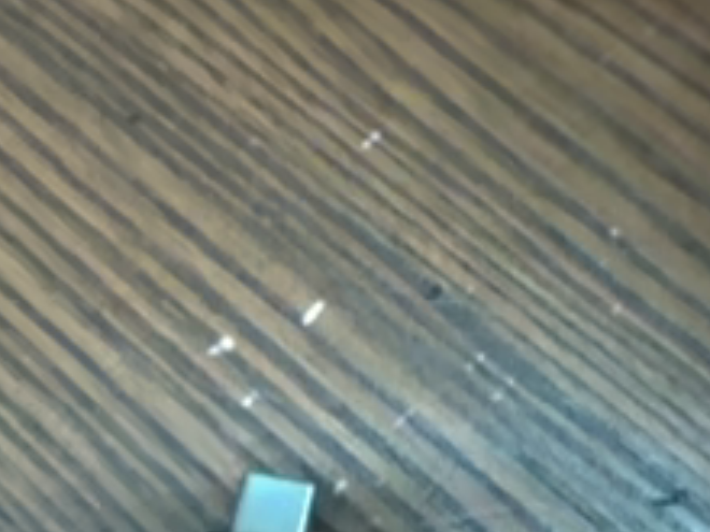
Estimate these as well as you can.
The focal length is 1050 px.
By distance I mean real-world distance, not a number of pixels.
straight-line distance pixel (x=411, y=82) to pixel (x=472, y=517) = 5.3 centimetres
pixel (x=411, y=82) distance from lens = 13.1 centimetres
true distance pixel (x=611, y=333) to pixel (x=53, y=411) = 6.3 centimetres
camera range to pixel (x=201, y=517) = 10.8 centimetres
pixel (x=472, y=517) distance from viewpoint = 11.0 centimetres
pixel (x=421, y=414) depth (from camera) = 11.4 centimetres
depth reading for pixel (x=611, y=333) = 11.9 centimetres
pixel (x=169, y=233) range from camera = 12.1 centimetres
